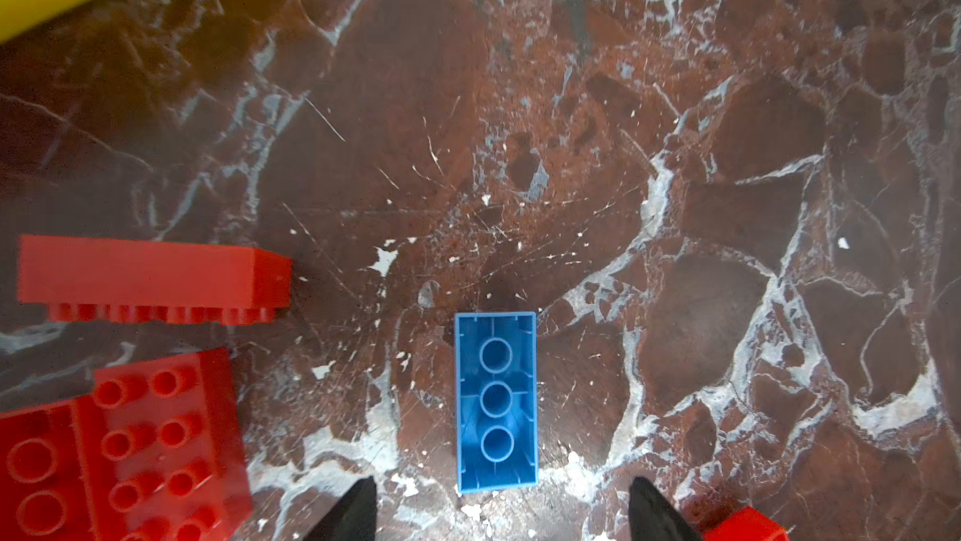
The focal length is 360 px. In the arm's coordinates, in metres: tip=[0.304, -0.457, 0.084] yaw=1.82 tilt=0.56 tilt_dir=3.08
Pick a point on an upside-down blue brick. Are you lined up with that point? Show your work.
Upside-down blue brick: at (496, 400)
Going straight down, the gripper lands at: (478, 439)
Error right in the picture ≈ 0.008 m
Error up in the picture ≈ 0.014 m
Picture right, in the arm's axes = (cos(yaw), sin(yaw)) = (cos(1.82), sin(1.82)) = (-0.247, 0.969)
Picture up, in the arm's axes = (-sin(yaw), cos(yaw)) = (-0.969, -0.247)
Move = error right × picture right + error up × picture up = 0.008 × (-0.247, 0.969) + 0.014 × (-0.969, -0.247) = (-0.016, 0.004) m
Target = tip + move = (0.304, -0.457) + (-0.016, 0.004) = (0.288, -0.453) m
Length of the move = √((-0.016)² + 0.004²) = 0.016 m
Lined up (within 0.02 m)? 0.016 < 0.02, so yes
